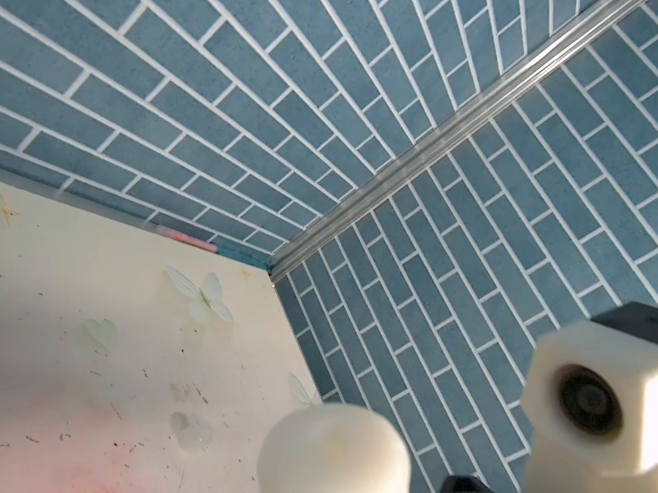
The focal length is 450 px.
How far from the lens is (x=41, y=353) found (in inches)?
14.77

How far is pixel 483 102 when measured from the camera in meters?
0.755

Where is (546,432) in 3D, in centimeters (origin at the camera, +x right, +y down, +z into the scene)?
(6.7, 5.4, 13.1)

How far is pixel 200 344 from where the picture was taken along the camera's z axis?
1.811ft

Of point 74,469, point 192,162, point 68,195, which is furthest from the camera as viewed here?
point 192,162

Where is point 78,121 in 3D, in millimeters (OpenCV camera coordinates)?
(-259, -118, 480)

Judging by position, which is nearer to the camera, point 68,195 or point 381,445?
point 381,445

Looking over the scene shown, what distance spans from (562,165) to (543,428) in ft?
2.162

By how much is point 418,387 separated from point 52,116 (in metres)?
0.609

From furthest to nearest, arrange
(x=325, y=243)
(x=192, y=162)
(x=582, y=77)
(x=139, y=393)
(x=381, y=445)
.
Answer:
1. (x=325, y=243)
2. (x=582, y=77)
3. (x=192, y=162)
4. (x=139, y=393)
5. (x=381, y=445)

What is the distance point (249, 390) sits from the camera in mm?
580

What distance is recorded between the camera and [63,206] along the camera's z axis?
0.496 m

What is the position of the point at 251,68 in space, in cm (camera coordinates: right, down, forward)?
(-8.6, -18.0, 52.2)

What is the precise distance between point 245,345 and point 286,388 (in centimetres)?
9.3

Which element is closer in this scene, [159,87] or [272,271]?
[159,87]

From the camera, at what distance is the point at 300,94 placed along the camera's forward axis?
58.4 cm

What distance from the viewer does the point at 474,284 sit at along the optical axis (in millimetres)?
722

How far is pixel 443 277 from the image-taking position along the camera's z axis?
0.748 m

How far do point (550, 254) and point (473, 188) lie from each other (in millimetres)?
158

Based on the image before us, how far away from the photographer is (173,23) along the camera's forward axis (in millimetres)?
446

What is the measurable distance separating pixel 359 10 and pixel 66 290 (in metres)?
0.414

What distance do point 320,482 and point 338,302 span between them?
2.523 feet

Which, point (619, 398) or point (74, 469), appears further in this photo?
point (74, 469)
